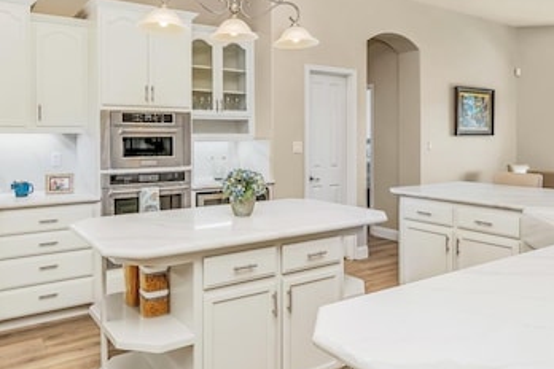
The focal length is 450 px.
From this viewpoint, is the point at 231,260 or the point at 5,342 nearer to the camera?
the point at 231,260

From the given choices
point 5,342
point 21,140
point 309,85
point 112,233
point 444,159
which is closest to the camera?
point 112,233

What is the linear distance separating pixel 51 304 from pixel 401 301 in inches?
118

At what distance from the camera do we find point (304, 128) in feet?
15.2

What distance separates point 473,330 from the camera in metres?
0.98

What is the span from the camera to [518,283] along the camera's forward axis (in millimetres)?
1281

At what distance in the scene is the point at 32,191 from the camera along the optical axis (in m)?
3.61

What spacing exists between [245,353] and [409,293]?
120 centimetres

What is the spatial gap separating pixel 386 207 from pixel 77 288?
14.0ft

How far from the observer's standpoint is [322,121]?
492 centimetres

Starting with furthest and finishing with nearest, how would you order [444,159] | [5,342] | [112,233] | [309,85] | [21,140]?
[444,159]
[309,85]
[21,140]
[5,342]
[112,233]

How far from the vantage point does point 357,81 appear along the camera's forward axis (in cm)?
497

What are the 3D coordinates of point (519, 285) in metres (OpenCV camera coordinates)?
(0.65, 0.27, 1.27)

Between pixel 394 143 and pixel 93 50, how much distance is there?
162 inches

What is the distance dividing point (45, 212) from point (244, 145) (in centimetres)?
204

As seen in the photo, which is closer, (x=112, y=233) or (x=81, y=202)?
(x=112, y=233)

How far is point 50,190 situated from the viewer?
3.53 m

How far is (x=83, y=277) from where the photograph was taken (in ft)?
11.3

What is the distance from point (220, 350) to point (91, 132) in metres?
2.27

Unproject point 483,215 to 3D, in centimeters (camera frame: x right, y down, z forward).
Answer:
(137, 20, 310)

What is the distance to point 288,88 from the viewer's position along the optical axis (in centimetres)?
447

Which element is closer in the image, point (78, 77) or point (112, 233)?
point (112, 233)

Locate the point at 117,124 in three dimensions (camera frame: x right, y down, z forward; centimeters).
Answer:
(-128, -48, 350)
